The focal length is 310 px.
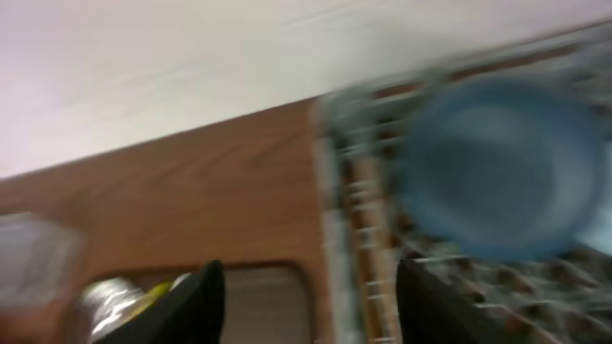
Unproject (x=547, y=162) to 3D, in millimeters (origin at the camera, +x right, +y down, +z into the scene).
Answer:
(211, -7, 265)

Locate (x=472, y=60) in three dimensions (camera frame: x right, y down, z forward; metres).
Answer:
(0.217, -0.140, 0.393)

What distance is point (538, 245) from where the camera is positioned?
281mm

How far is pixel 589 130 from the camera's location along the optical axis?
0.837 feet

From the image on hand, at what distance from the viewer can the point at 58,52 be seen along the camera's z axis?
423 millimetres

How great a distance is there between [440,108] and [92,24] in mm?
431

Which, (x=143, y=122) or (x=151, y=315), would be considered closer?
(x=151, y=315)

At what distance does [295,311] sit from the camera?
403 mm

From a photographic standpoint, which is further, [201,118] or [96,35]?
[201,118]

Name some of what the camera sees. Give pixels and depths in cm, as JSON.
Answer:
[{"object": "bowl", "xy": [497, 166], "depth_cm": 28.3}]

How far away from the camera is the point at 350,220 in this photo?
414mm

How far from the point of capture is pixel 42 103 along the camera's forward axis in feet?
1.654

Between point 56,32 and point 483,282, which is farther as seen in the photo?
point 56,32

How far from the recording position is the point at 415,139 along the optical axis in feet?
1.053

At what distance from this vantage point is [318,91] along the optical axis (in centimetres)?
52.9

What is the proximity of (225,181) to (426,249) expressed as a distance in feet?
1.080

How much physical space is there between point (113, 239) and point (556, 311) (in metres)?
0.636

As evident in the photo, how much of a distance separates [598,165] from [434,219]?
0.138m
